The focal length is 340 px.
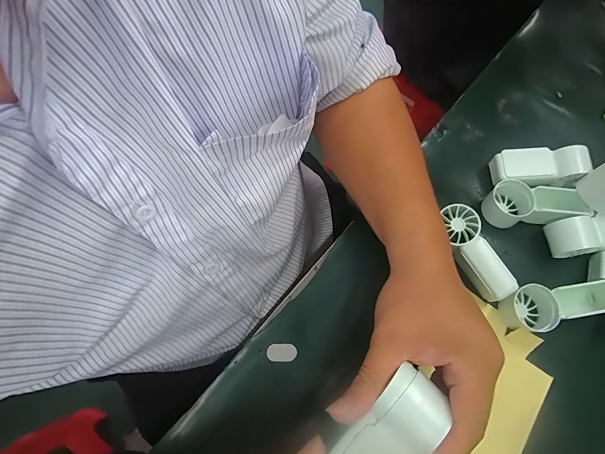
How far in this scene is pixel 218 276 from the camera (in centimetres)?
29.9

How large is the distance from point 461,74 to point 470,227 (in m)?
0.326

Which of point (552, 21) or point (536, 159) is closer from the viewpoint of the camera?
point (536, 159)

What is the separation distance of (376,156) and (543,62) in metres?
0.301

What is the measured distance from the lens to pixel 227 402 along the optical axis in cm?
29.9

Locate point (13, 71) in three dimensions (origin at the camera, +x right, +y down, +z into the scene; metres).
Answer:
(-0.104, -0.056, 0.136)

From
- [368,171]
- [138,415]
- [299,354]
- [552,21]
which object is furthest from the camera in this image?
[138,415]

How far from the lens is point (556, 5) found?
1.385ft

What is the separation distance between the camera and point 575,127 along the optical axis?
364mm

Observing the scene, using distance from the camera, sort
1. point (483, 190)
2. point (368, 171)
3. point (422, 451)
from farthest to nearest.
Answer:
1. point (483, 190)
2. point (368, 171)
3. point (422, 451)

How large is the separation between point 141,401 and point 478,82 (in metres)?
0.620

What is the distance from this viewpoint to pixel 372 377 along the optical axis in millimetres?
202

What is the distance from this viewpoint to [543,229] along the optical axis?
0.313m

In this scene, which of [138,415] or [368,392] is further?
[138,415]

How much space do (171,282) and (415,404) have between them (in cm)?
19.7

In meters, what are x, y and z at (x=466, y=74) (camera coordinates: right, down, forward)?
(0.251, -0.233, 0.494)

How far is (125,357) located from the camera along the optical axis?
0.968 ft

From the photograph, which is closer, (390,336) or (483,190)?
(390,336)

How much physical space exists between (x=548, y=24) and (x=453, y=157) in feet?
0.824

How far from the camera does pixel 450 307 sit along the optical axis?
0.202 m

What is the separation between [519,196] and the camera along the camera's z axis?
321 millimetres

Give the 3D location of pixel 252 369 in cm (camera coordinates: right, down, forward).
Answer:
(-4.3, 12.4, 30.2)

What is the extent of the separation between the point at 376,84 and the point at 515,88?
209mm
